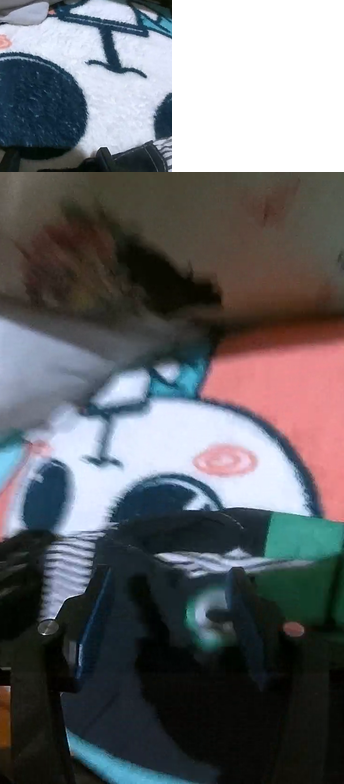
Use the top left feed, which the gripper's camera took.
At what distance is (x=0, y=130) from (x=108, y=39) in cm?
13.5

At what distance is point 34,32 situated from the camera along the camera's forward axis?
0.587 feet

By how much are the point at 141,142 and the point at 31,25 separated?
0.155 metres

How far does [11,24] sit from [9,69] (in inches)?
2.40

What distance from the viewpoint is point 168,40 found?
203 mm

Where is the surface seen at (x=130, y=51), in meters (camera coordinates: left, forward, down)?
(-0.046, 0.183, -0.035)

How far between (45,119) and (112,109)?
0.054 meters

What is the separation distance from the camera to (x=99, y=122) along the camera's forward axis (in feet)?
0.462

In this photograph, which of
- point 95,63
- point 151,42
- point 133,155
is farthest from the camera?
point 151,42

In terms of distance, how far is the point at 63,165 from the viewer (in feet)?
0.391

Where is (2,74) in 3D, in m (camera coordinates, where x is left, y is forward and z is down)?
(0.071, 0.149, -0.011)

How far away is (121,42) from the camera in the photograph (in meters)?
0.187

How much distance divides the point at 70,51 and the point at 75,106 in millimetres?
56

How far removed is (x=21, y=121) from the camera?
130 mm

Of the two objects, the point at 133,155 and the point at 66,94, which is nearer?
the point at 133,155

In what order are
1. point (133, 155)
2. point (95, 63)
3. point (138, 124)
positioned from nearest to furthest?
1. point (133, 155)
2. point (138, 124)
3. point (95, 63)

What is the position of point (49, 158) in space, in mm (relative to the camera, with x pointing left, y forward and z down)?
(24, 120, 50)

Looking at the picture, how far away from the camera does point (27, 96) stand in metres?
0.142

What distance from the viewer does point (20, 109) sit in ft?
0.444

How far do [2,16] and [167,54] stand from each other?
182 millimetres

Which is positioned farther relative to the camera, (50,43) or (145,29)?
(145,29)

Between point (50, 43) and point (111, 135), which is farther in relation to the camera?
point (50, 43)

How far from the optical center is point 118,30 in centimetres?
19.6
